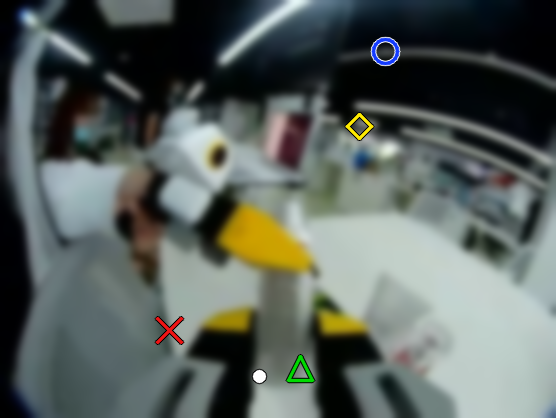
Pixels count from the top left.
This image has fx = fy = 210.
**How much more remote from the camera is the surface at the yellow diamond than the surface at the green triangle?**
By about 4.453 metres.

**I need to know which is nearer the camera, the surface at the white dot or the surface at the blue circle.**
The surface at the white dot, I think.

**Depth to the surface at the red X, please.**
Approximately 0.246 metres.

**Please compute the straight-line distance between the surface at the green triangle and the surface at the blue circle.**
3.503 metres or so.

